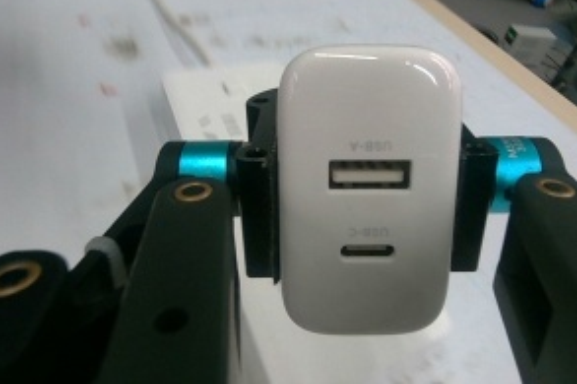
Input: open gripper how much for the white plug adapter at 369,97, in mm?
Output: 33 millimeters.
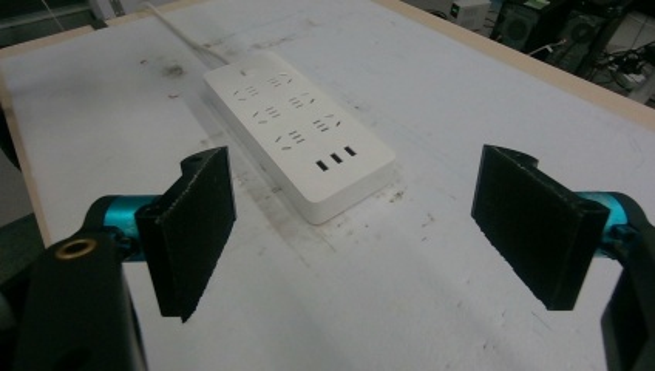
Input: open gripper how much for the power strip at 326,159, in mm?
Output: 93 millimeters.
